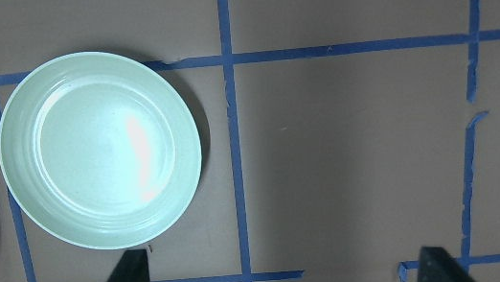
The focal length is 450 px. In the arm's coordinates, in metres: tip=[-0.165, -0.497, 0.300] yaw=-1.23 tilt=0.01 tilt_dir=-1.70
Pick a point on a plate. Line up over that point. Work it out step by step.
Plate: pixel (99, 139)
Going straight down, the gripper lands at: (264, 127)
Gap right in the image ≈ -0.166 m
Gap up in the image ≈ -0.009 m
Image right, in the arm's axes = (cos(yaw), sin(yaw)) = (cos(-1.23), sin(-1.23)) = (0.334, -0.942)
Image up, in the arm's axes = (-sin(yaw), cos(yaw)) = (0.942, 0.334)
Move = gap right × image right + gap up × image up = -0.166 × (0.334, -0.942) + (-0.009) × (0.942, 0.334) = (-0.064, 0.153) m
New position = tip + move = (-0.165, -0.497) + (-0.064, 0.153) = (-0.229, -0.344) m
Length of the move = √((-0.064)² + 0.153²) = 0.166 m
Lined up before the move (within 0.02 m)? 0.166 ≥ 0.02, so no
